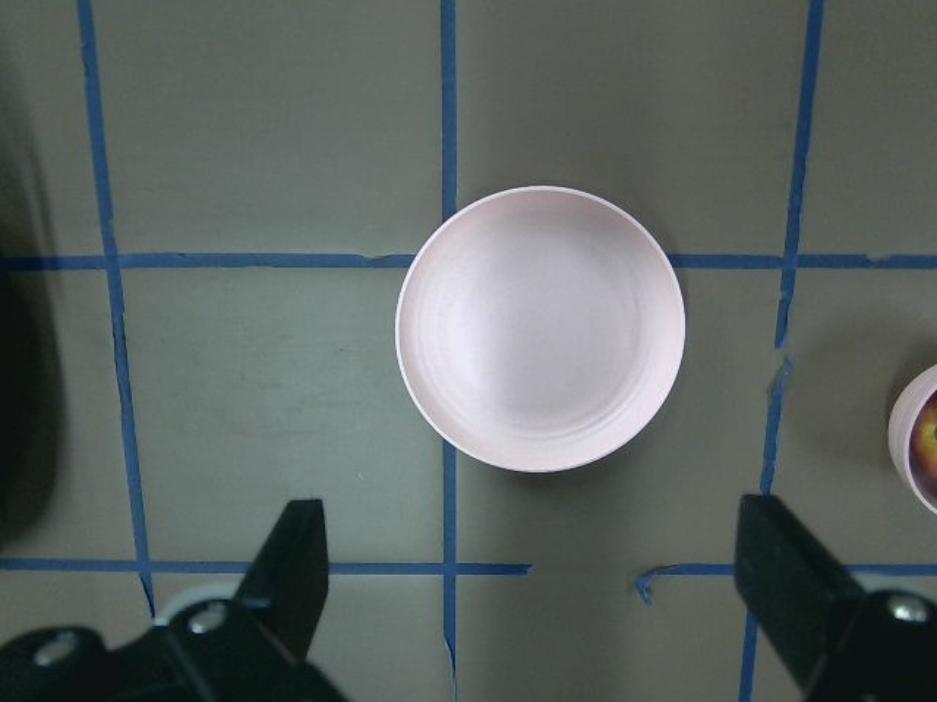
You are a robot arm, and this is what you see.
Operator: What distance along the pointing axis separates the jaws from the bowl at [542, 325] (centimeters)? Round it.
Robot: roughly 33 cm
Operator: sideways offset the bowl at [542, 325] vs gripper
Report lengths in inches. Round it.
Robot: right: 1 in
